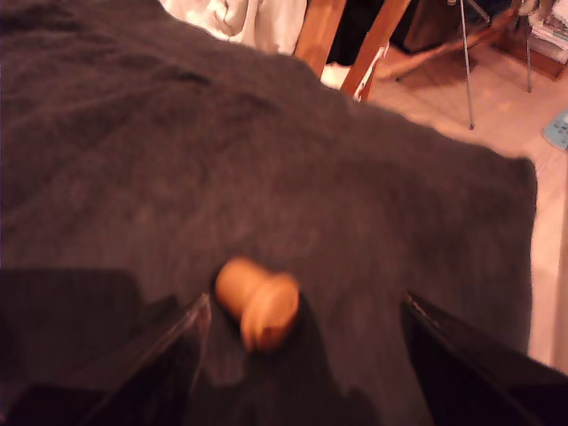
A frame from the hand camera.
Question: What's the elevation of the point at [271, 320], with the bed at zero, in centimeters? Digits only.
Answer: 1.6

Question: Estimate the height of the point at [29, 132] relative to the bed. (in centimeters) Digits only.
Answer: 0.0

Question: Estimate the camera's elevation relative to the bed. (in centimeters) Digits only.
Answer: 16.8

